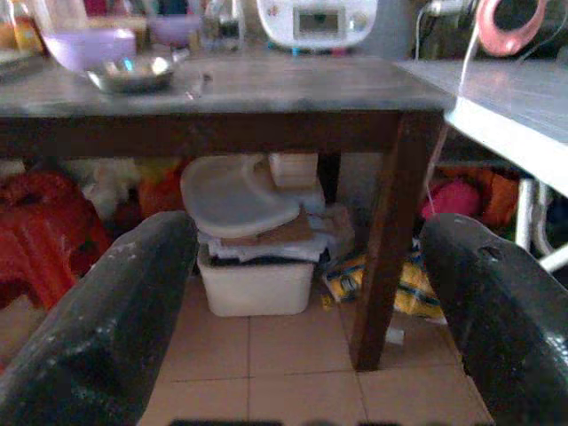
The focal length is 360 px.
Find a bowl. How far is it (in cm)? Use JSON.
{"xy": [170, 30], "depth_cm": 88.2}
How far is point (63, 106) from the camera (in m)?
0.490
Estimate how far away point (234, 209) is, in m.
1.020
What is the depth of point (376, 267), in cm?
74.2
